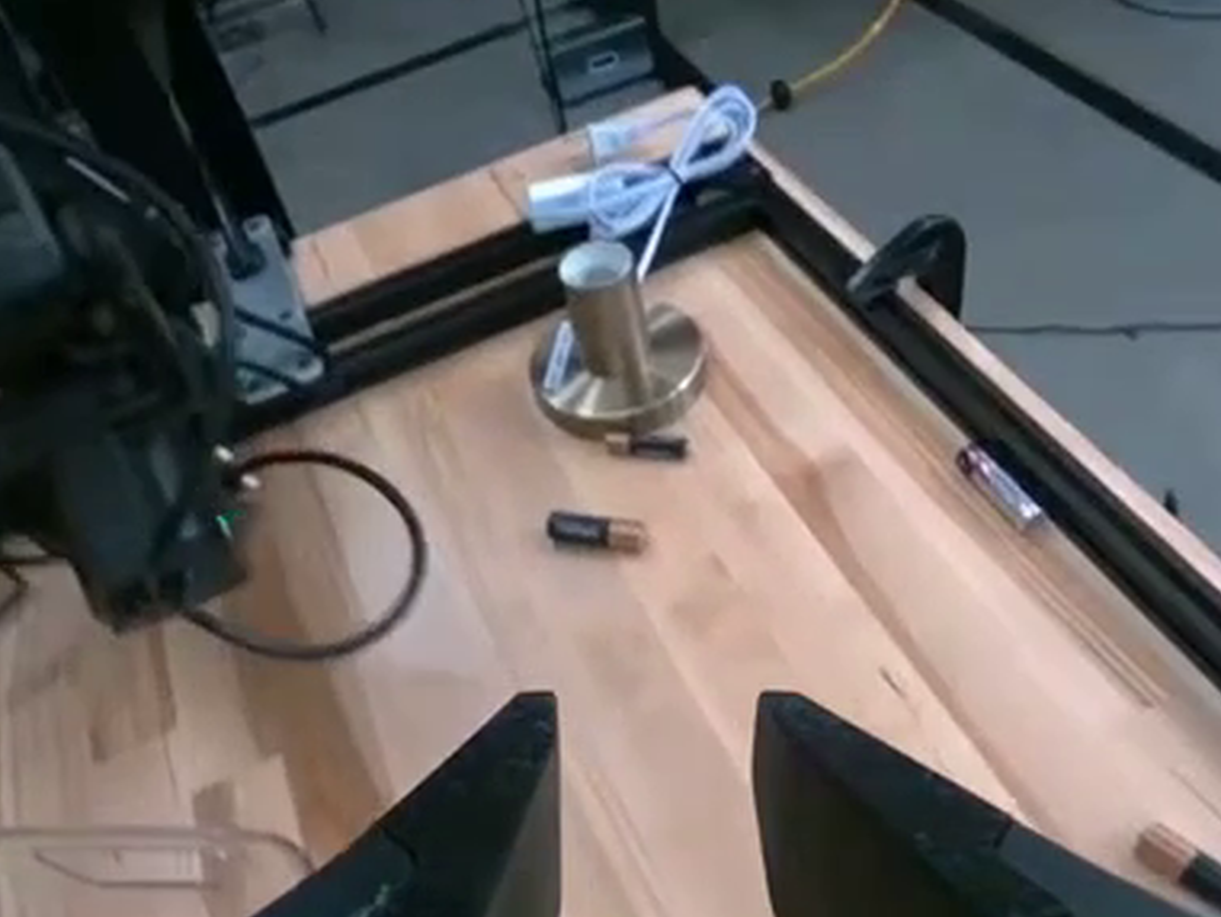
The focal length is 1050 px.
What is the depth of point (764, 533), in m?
0.500
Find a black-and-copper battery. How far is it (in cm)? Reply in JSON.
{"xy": [985, 472], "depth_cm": 48.2}
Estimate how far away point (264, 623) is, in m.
0.522
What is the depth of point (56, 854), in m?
0.459
